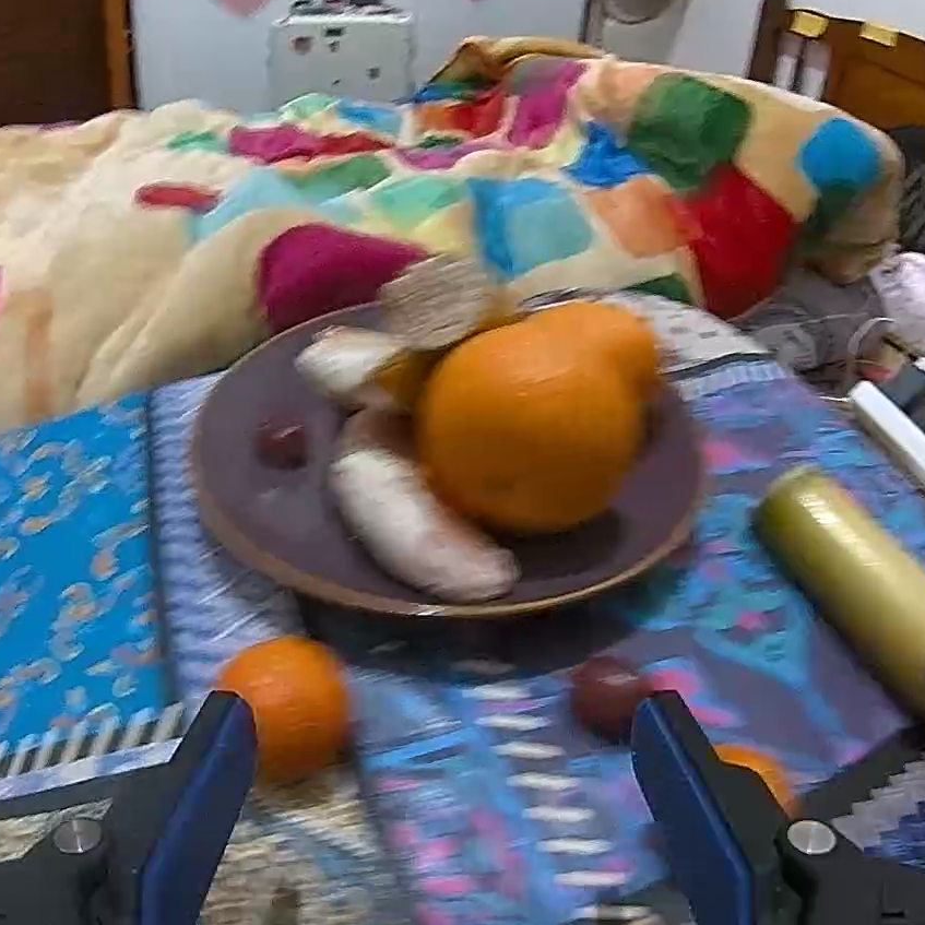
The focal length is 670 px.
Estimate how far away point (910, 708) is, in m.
0.183
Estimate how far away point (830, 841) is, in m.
0.067
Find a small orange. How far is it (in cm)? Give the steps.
Location: (289, 680)
Edges: (263, 643), (322, 768)
Size in the image = √((322 − 263)² + (768 − 643)²) = 138 px
True size ≈ 3.5 cm
Distance = focal length × true size / size in the image = 670 × 3.5 / 138 = 17.0 cm
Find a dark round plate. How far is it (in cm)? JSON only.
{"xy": [271, 518], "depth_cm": 22.2}
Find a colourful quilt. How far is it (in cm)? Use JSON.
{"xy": [16, 276], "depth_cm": 42.7}
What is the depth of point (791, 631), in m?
0.209
